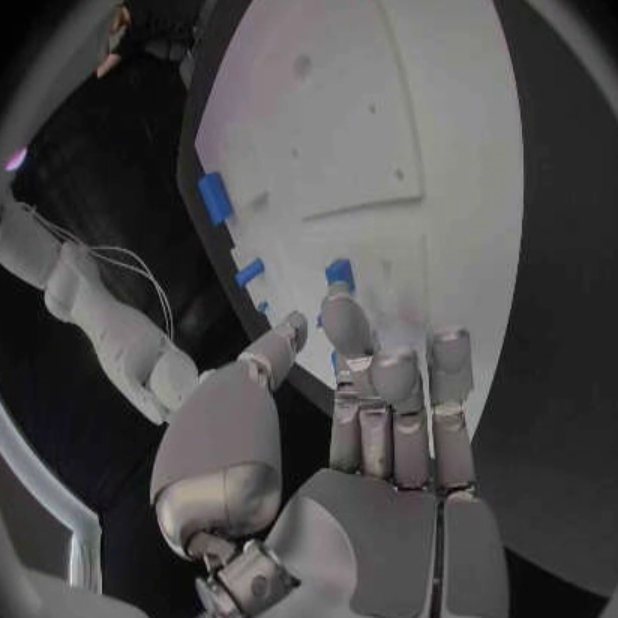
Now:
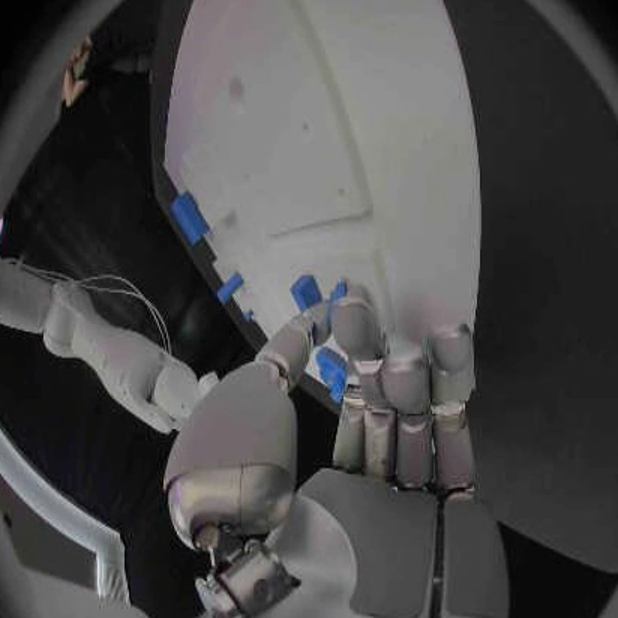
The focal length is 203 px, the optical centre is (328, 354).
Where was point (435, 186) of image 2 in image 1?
[486, 183]
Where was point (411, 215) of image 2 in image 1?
[461, 206]
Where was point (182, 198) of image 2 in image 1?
[209, 179]
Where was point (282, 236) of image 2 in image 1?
[319, 218]
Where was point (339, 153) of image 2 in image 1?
[401, 136]
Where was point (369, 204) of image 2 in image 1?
[423, 190]
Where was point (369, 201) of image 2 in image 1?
[422, 188]
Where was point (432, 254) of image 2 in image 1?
[477, 247]
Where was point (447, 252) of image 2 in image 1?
[491, 246]
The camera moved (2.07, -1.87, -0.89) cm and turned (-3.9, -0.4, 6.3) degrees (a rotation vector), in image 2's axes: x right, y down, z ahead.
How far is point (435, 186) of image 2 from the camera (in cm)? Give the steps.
In image 1: (486, 183)
Lens distortion: too large to triangulate
Estimated depth ≈ 6.8 cm
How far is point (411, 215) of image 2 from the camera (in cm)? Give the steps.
In image 1: (461, 206)
Lens distortion: too large to triangulate
Estimated depth ≈ 8.3 cm
